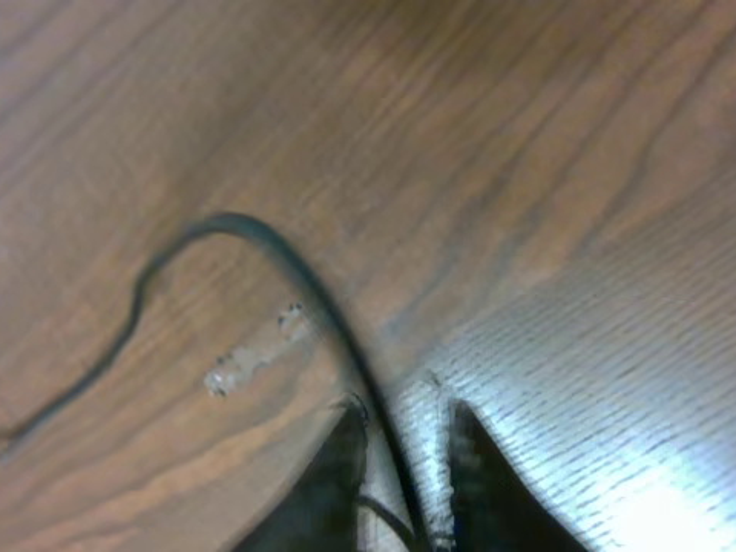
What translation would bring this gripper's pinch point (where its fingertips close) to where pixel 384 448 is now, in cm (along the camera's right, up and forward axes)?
(0.3, -5.0, 14.9)

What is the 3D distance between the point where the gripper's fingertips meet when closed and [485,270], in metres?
0.134

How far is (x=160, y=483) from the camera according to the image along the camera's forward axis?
28.7cm

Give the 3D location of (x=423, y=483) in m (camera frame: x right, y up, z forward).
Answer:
(0.028, -0.102, 0.242)

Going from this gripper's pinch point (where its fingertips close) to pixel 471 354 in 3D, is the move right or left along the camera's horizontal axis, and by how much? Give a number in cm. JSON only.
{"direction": "right", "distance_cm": 4.2}

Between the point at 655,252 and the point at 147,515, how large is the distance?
30.2cm

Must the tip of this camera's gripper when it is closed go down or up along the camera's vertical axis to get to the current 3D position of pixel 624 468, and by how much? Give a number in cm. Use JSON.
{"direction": "down", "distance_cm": 5.1}

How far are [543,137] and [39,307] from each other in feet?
0.917

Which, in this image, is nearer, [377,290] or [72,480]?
[377,290]

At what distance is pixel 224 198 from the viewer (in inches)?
9.55

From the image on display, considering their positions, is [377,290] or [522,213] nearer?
[522,213]

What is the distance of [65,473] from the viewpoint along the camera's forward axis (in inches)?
12.00

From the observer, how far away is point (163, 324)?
266 mm

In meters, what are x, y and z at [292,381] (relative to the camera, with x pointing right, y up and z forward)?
(-0.037, -0.052, 0.251)

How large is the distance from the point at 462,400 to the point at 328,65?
0.162 metres

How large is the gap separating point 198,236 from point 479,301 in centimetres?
14.0

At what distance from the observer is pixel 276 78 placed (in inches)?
8.85

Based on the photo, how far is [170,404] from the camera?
27.4cm

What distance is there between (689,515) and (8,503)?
1.261 feet

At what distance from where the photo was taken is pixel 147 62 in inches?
9.46

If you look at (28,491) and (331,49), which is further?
(28,491)

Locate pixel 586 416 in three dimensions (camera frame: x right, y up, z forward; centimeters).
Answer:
(9.7, -6.2, 21.4)

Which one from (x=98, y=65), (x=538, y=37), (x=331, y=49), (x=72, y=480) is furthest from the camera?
(x=72, y=480)

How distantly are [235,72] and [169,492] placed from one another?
0.229 m

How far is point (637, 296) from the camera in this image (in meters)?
0.199

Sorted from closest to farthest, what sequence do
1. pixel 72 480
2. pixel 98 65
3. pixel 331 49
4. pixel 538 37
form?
pixel 538 37
pixel 331 49
pixel 98 65
pixel 72 480

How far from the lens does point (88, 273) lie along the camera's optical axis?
273 mm
